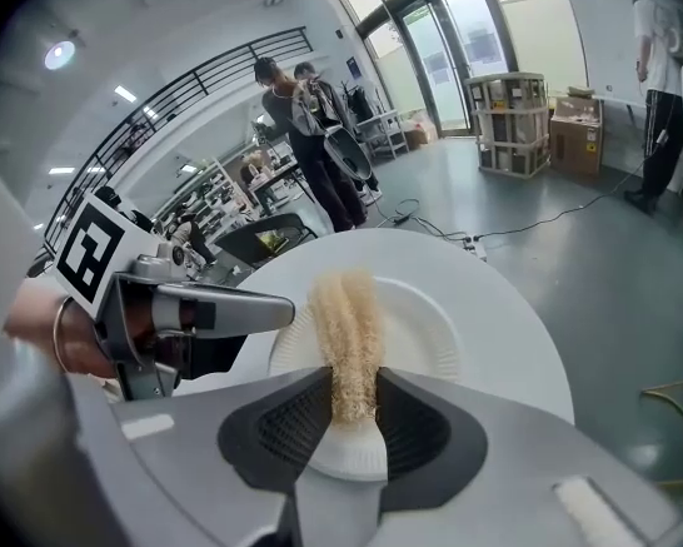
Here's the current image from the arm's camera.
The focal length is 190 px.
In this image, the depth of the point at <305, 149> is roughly 123 cm.
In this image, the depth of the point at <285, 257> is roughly 35 cm.
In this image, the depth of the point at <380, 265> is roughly 23 cm.
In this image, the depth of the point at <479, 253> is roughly 88 cm.
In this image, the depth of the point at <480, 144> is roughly 134 cm.
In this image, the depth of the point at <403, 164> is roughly 241 cm.
